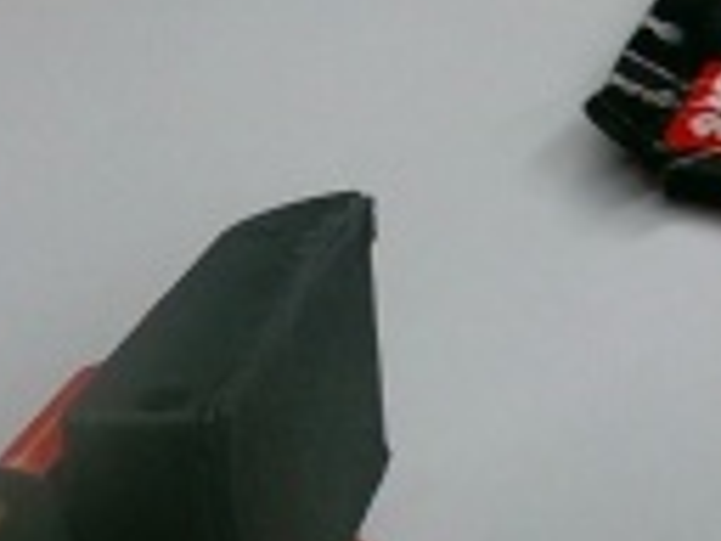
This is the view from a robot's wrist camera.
Which one is closer to the lens, the point at (515,222) or the point at (42,538), in this image?
[A] the point at (515,222)
[B] the point at (42,538)
B
Say how far the point at (639,510) is from the point at (515,222).
[A] 5.6 cm
[B] 8.7 cm
B
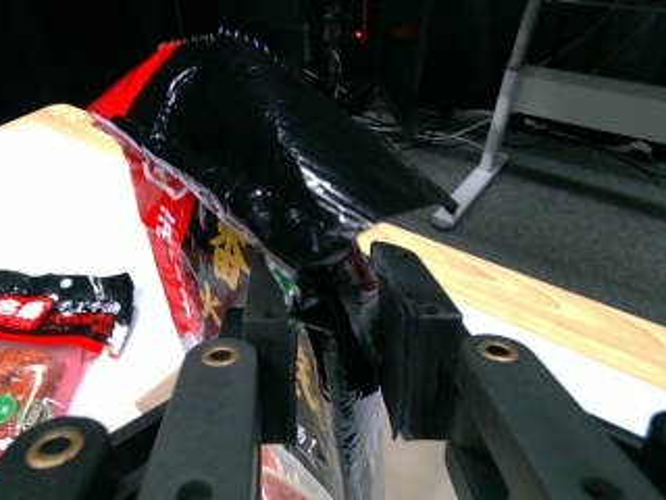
Which one is closer to the lens, the point at (117,378) or the point at (656,117), in this image?
[A] the point at (117,378)
[B] the point at (656,117)
A
Say how far the point at (1,51) is from the point at (656,117).
[A] 838.5 cm
[B] 83.7 cm
[C] 389.0 cm
[D] 180.5 cm
D
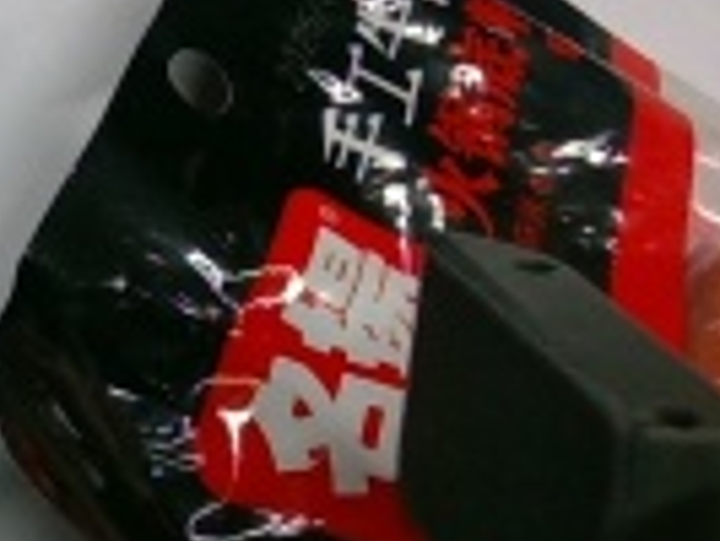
Which one is closer to the lens, the point at (636,473) or the point at (338,94), in this image?
[A] the point at (636,473)
[B] the point at (338,94)
A
Say how far the point at (527,262) is from the point at (311,235).
[A] 1.8 cm
[B] 3.5 cm
[C] 6.7 cm
B
